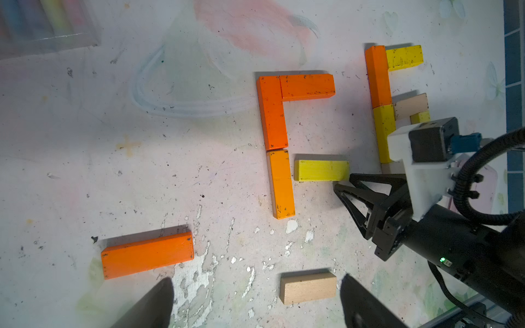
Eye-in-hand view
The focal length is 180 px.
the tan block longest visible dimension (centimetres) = 8.9
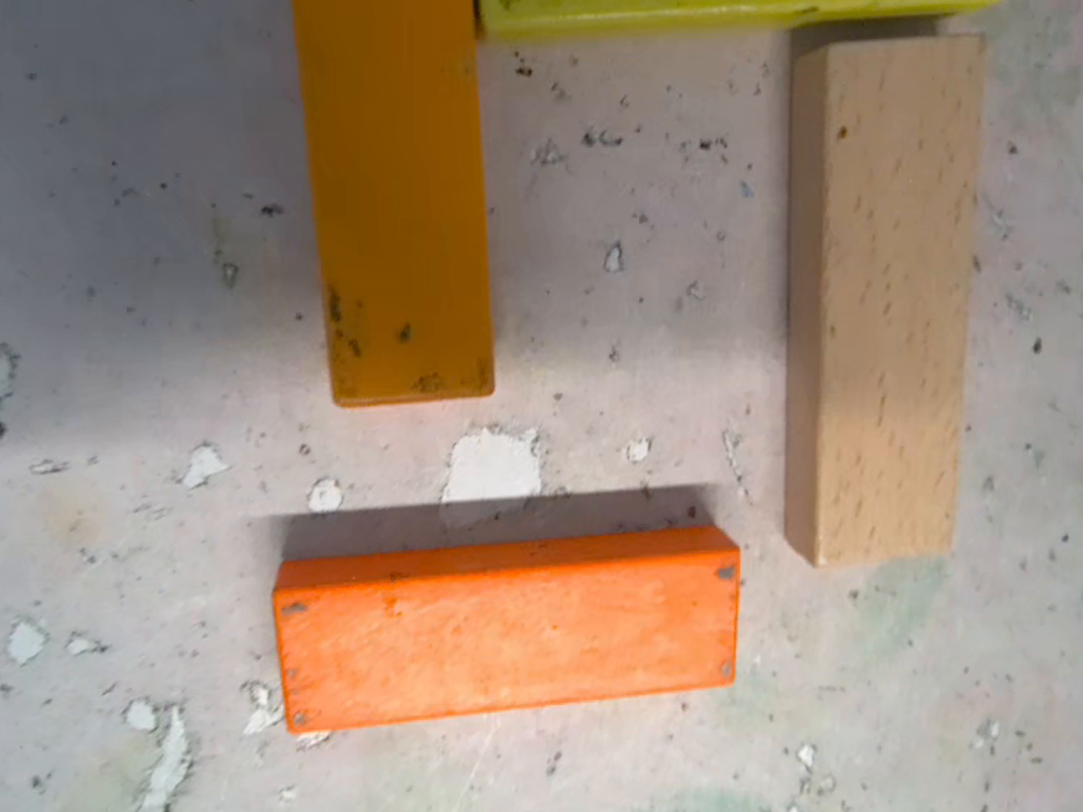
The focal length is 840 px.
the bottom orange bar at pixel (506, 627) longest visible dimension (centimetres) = 8.8
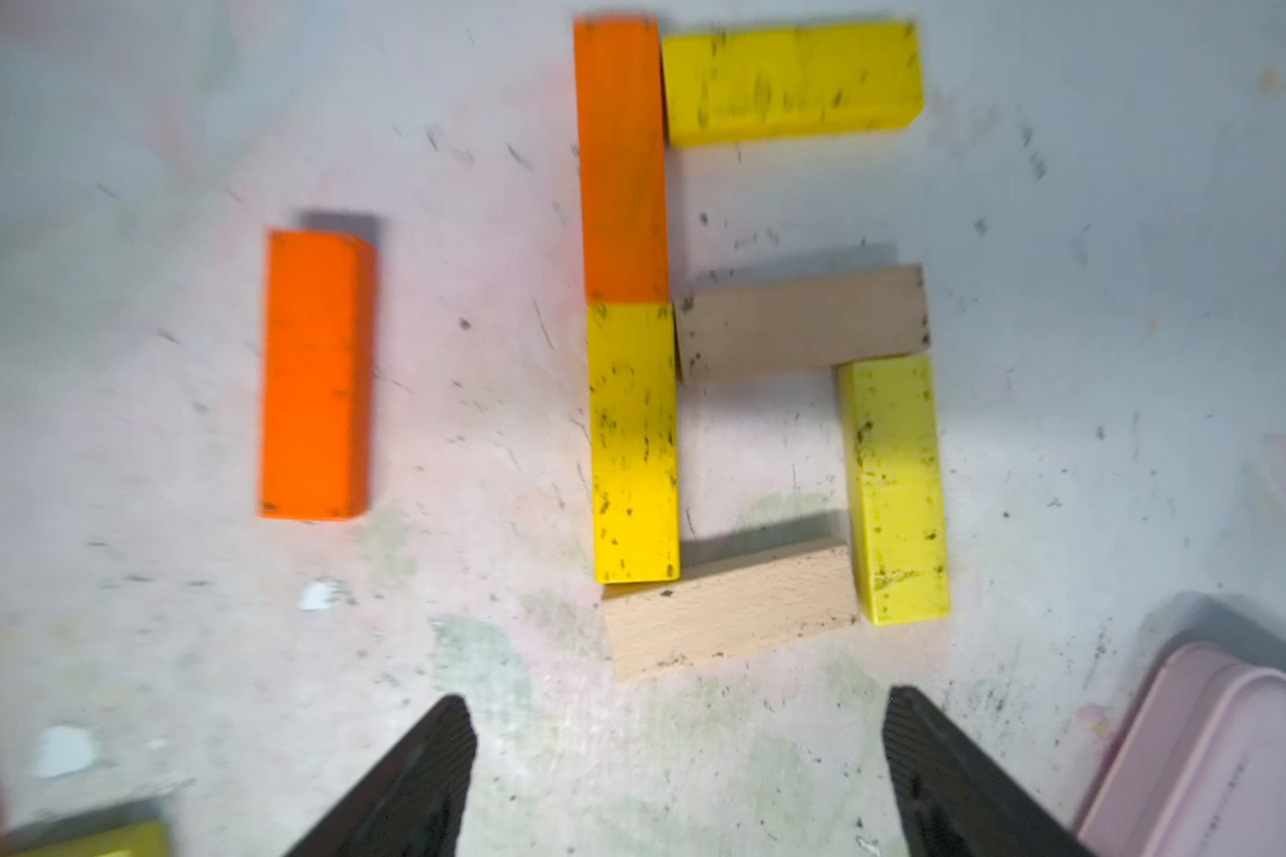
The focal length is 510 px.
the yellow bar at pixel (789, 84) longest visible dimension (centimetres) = 9.0
